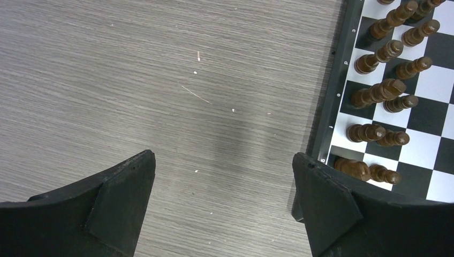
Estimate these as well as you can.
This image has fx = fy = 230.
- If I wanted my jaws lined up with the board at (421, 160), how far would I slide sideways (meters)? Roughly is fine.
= right by 0.18
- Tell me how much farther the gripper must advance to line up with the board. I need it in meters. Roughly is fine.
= 0.03
